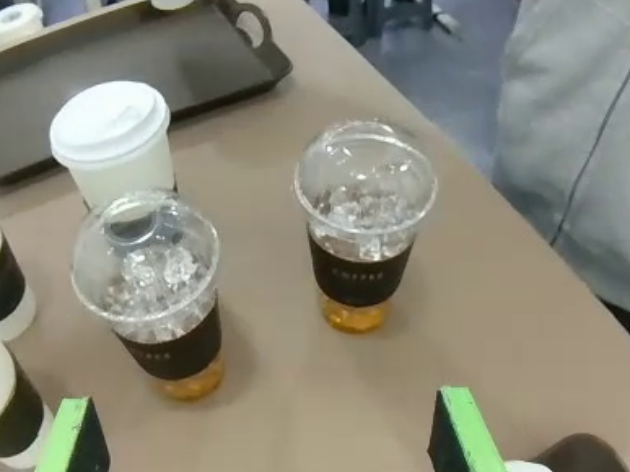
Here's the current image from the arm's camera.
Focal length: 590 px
In camera coordinates, the spot at pixel (100,244) has a depth of 31.3cm.
In this image, the depth of the spot at pixel (7,441) is roughly 35.2cm.
The distance separating the spot at pixel (54,262) and the spot at pixel (376,83) is roughly 41.6cm.
Along the camera's viewing axis, the spot at pixel (54,262) is 52.4cm out.
Of the spot at pixel (376,83) and the spot at pixel (137,441), the shallower in depth is the spot at pixel (137,441).
With the spot at pixel (205,461) set to zero depth, the spot at pixel (487,62) sits at 188.9cm.
